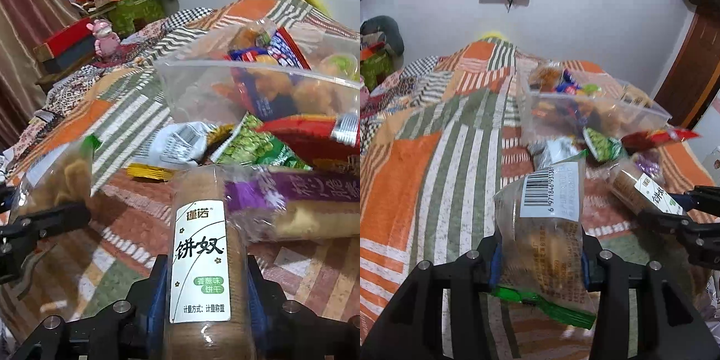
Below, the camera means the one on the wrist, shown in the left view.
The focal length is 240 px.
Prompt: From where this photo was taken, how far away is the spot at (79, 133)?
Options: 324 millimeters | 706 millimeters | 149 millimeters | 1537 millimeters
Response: 324 millimeters

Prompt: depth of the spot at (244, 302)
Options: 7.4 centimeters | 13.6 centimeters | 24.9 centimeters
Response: 7.4 centimeters

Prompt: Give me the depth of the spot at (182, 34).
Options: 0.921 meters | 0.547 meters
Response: 0.547 meters

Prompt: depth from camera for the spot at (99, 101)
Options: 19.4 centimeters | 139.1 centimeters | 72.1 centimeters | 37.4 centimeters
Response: 37.4 centimeters

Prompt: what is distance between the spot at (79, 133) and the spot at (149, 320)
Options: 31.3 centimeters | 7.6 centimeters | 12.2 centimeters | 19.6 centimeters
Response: 31.3 centimeters

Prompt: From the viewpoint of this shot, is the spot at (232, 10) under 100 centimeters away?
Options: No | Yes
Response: Yes

